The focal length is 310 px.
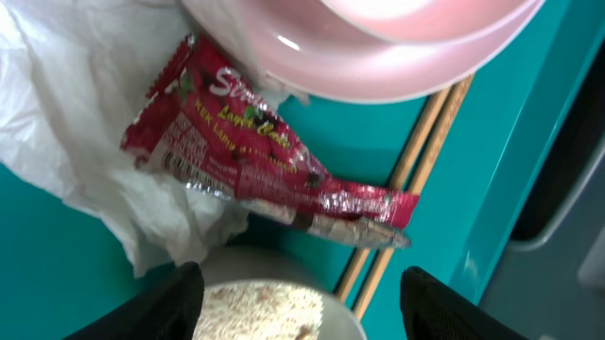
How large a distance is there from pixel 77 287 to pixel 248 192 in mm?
113

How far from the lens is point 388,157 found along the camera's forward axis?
0.168m

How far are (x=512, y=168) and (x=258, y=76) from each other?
6.40 inches

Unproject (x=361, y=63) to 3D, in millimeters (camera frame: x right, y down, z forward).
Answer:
(26, -48, 138)

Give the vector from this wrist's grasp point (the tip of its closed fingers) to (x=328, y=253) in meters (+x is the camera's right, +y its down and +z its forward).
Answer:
(0.015, 0.014, 0.083)

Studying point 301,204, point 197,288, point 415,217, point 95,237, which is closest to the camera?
point 197,288

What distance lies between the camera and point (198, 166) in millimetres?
109

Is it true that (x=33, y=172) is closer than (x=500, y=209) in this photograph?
Yes

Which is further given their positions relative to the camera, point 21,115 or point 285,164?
point 285,164

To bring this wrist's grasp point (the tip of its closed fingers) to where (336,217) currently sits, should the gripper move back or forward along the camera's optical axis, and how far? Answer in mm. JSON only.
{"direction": "forward", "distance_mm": 41}

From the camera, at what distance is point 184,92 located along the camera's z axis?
0.107m

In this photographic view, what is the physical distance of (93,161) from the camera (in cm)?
10.6

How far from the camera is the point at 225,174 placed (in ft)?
0.376

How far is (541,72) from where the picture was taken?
17.2cm

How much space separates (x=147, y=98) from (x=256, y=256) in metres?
0.084

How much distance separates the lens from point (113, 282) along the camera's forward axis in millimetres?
157

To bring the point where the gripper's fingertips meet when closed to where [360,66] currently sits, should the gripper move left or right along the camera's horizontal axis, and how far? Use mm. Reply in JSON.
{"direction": "right", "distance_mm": 27}

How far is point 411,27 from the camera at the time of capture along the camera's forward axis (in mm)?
134

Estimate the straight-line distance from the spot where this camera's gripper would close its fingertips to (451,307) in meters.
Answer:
0.044

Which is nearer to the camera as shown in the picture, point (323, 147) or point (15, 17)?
point (15, 17)

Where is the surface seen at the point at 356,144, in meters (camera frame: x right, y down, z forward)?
(0.028, -0.014, 0.162)

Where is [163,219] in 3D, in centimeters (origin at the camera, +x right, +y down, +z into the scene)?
(-5.8, 2.0, 12.6)

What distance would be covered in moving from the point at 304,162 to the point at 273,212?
4.1cm

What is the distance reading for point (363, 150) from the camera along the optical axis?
164 millimetres

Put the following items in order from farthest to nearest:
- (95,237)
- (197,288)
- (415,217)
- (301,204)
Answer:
1. (415,217)
2. (95,237)
3. (301,204)
4. (197,288)

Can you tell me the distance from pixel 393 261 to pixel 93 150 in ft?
0.552

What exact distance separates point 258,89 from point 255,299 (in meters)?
0.109
